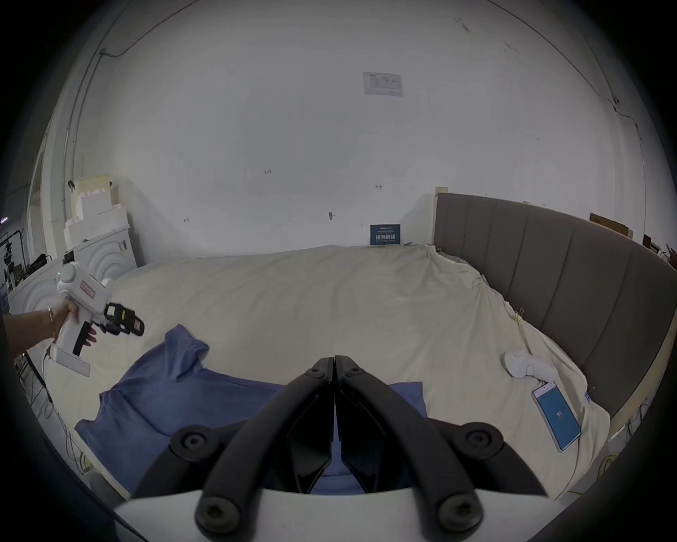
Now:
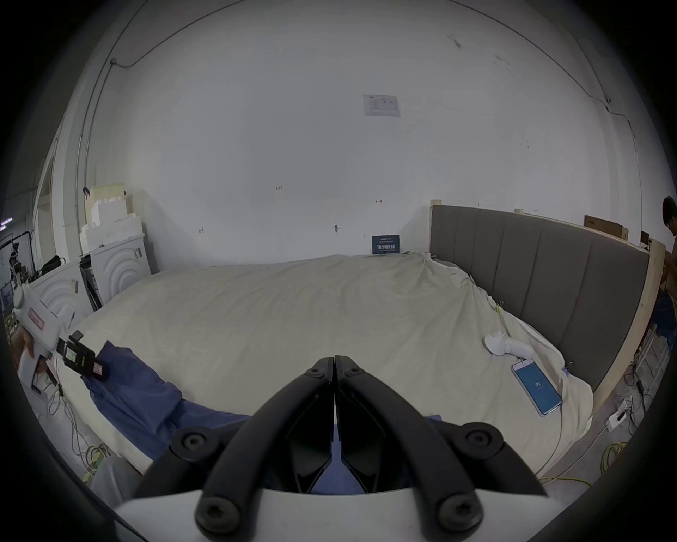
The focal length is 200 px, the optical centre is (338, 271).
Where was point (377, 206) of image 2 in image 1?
[377, 193]
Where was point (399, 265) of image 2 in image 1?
[400, 259]
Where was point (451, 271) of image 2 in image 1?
[460, 268]
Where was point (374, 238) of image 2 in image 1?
[373, 227]
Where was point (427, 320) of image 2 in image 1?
[437, 332]
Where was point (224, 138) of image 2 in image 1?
[210, 120]
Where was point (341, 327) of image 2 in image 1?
[332, 338]
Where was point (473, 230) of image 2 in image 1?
[487, 222]
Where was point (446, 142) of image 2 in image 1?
[453, 126]
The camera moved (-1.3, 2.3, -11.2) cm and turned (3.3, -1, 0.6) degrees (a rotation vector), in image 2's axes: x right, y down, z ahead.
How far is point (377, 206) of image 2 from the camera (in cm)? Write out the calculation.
Same point in image 1: (377, 193)
Lens distortion: small
With the camera's turn undone = (377, 193) rotated by (-3.3, 1, -0.6) degrees = (379, 205)
Disparity in x = 379 - 377 = 2 px, too small to triangulate
Depth: about 117.6 cm
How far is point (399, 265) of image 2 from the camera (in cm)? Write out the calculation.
Same point in image 1: (400, 259)
Lens distortion: small
With the camera's turn undone = (400, 259) rotated by (-3.3, 1, -0.6) degrees = (404, 270)
Disparity in x = 404 - 399 = 5 px, too small to triangulate
Depth: about 94.5 cm
